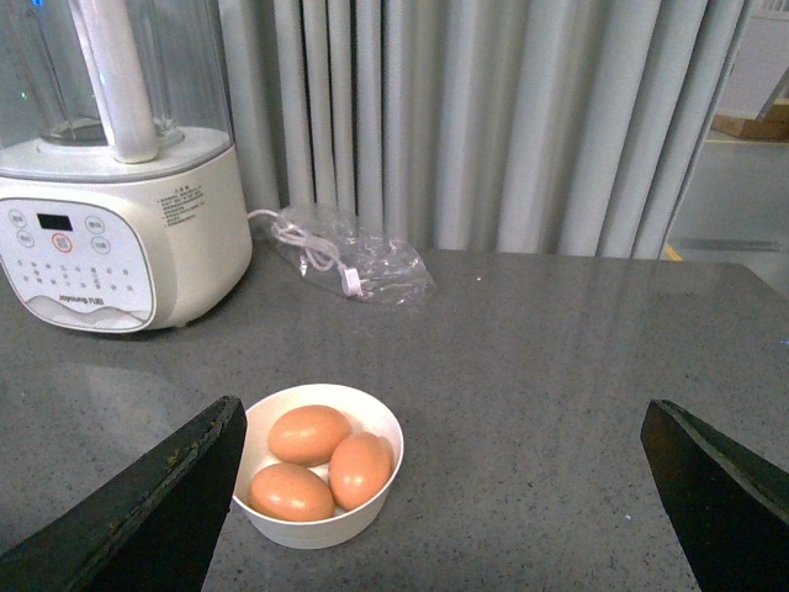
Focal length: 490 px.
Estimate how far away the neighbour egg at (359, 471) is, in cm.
31.6
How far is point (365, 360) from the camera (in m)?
0.480
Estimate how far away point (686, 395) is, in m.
0.443
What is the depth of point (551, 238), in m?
0.734
